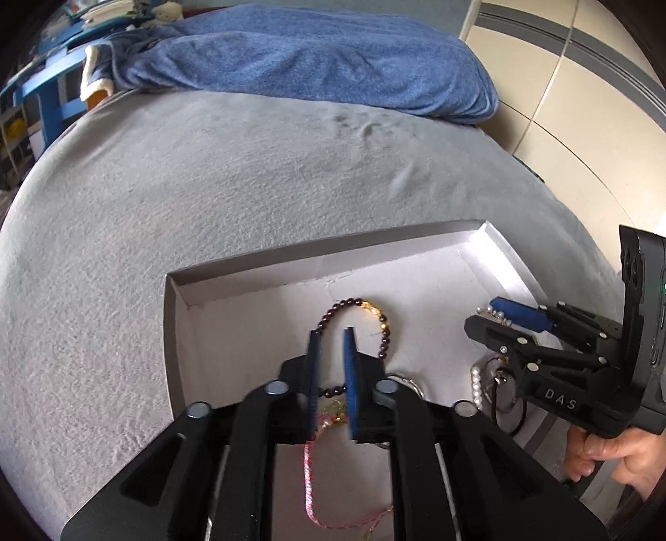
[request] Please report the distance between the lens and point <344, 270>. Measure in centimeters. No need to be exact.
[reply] From where the picture was taken, point <344, 270> is about 20 centimetres away.
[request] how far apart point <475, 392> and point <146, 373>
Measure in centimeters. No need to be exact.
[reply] Going straight from point <475, 392> to point <146, 373> covers 22 centimetres.
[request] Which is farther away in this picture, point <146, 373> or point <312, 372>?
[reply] When point <146, 373> and point <312, 372> are compared by camera distance, the farther is point <146, 373>.
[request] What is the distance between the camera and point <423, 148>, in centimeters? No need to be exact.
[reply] Point <423, 148> is at a depth of 44 centimetres.
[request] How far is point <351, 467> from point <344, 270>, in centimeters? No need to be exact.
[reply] The distance separating point <351, 467> and point <344, 270> is roughly 14 centimetres.
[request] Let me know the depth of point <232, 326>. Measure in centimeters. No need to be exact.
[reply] The distance between the lens and point <232, 326> is 15 centimetres.
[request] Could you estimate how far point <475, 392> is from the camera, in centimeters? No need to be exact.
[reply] Point <475, 392> sits 15 centimetres from the camera.
